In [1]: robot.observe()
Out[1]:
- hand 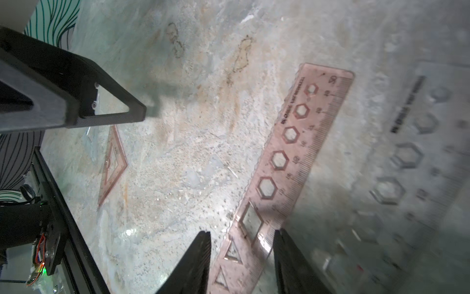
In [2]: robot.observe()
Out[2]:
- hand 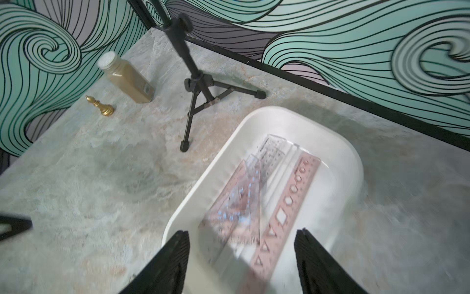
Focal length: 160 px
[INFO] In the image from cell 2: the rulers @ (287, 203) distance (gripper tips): 7 inches.
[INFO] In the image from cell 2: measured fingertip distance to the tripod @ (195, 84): 10 inches.
